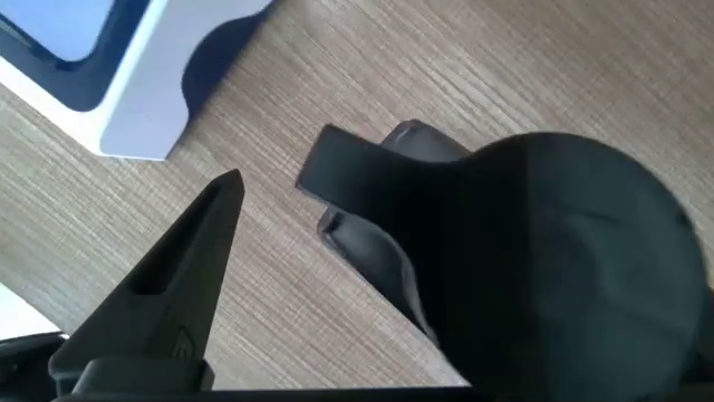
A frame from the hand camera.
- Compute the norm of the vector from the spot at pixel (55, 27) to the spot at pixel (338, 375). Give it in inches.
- 7.3 inches.
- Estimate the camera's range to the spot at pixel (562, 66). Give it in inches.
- 6.3 inches.
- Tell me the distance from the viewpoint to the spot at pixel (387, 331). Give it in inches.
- 7.2 inches.
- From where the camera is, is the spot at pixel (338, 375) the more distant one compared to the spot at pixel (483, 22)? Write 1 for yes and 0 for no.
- 1
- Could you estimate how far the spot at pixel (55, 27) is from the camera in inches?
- 4.6 inches.
